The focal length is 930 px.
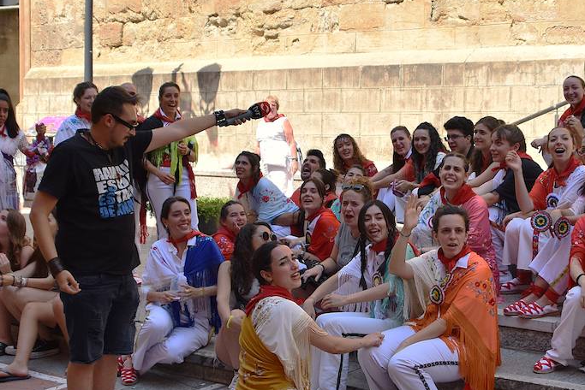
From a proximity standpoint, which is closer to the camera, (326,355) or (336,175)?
(326,355)

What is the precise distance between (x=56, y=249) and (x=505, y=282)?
10.5 feet

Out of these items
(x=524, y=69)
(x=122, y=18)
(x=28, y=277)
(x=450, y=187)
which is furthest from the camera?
(x=122, y=18)

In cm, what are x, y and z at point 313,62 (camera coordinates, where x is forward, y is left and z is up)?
(1338, -30, 192)

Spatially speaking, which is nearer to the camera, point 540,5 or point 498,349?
point 498,349

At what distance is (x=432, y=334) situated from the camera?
204 inches

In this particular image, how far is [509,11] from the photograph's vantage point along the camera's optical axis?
1156 cm

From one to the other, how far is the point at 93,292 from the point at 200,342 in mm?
1828

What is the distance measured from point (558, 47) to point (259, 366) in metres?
7.50

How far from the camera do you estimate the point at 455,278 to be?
17.1 feet

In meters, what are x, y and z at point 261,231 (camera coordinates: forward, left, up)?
(5.50, 0.18, -0.21)

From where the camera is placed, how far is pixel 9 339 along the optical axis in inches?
297

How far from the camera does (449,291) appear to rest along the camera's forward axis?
17.2ft

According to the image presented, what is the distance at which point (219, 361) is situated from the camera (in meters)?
6.27

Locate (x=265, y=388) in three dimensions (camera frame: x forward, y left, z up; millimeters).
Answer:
(4943, 136, -1025)

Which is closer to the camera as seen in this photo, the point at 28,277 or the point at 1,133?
the point at 28,277

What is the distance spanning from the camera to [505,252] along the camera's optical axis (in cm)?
662

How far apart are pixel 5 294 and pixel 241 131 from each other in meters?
7.46

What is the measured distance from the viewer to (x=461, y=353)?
5.09 meters

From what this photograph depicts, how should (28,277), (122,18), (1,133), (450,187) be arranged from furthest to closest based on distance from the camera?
(122,18) > (1,133) > (28,277) > (450,187)

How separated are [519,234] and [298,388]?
89.2 inches

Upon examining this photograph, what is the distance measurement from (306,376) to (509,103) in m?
7.03

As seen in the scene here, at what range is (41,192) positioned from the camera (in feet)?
15.6
